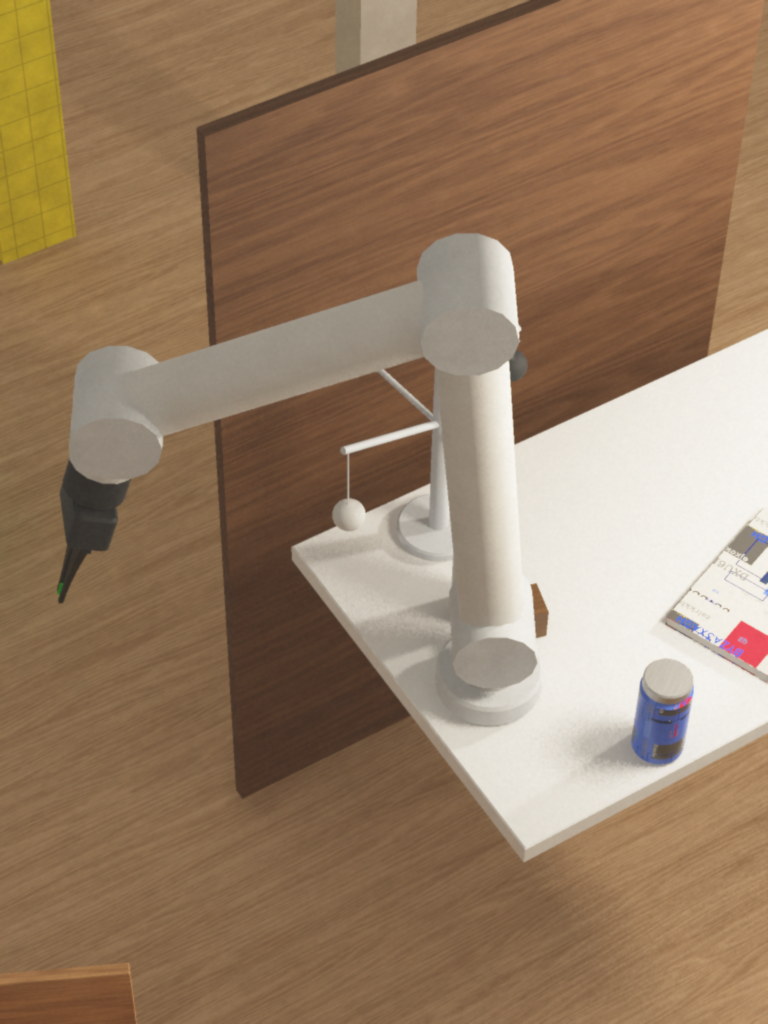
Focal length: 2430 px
Work out how far the jar at (662, 711) is from the ball at (348, 515).
Answer:
about 0.44 m
depth of the jar at (662, 711)
Answer:
about 2.80 m
Distance of the ball at (348, 515) from the lens?
Answer:
about 2.91 m
So how far away from us is the spot at pixel (56, 982) in this picture?
Answer:
about 2.60 m
What's the distance to the spot at pixel (502, 406) from the camera position?
Answer:
about 2.55 m
need distance the spot at pixel (704, 615) to the spot at pixel (502, 406)
Answer:
about 0.58 m
